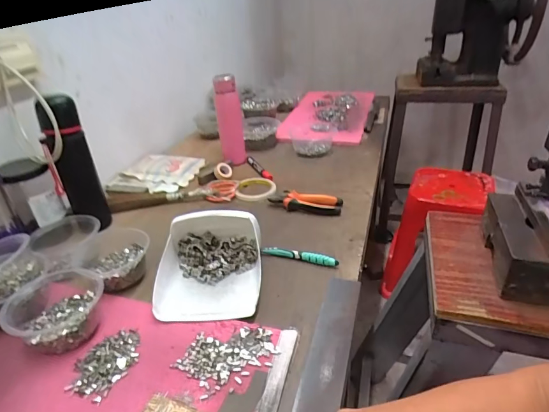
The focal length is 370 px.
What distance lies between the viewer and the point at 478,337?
556 mm

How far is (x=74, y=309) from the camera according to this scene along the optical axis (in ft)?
1.68

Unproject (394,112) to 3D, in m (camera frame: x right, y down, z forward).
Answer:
(0.505, -0.394, 1.558)

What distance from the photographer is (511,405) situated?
12.77 inches

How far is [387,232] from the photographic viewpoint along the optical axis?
1787mm

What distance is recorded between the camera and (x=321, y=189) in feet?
2.81

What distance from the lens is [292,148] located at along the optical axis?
3.504 ft

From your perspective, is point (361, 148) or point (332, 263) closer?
point (332, 263)

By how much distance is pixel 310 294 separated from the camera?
545 mm

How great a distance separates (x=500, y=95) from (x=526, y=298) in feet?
3.95

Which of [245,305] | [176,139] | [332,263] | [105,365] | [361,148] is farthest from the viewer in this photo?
[176,139]

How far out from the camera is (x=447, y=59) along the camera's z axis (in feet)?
5.05

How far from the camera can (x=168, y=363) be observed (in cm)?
44.9

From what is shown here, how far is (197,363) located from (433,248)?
470 mm

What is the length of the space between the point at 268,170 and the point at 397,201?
55.30 inches

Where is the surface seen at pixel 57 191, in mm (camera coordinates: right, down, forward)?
(-409, -27, 694)

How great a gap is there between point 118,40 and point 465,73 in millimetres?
1287

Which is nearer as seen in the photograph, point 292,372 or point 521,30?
point 292,372

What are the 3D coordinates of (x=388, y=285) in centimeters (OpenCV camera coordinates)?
(46.1, 32.1, 149.4)

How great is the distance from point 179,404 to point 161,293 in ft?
0.56

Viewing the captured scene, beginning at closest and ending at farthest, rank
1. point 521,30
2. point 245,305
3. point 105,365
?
point 105,365
point 245,305
point 521,30

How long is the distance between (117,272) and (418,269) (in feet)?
2.06

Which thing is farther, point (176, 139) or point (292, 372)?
point (176, 139)
